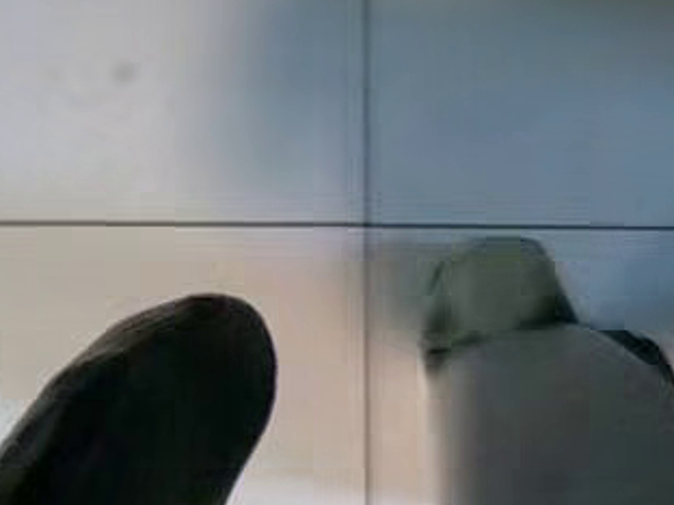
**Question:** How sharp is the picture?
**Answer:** The picture is soft and blurry, with little fine detail.

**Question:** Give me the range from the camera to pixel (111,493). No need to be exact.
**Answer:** 0.07 meters

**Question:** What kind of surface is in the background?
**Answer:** It is a pale, smooth surface that looks like large floor tiles.

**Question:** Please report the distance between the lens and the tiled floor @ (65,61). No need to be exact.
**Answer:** 0.59 meters

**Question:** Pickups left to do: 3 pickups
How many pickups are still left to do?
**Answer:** 3 pickups

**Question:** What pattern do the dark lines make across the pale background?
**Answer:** A cross-shaped grid

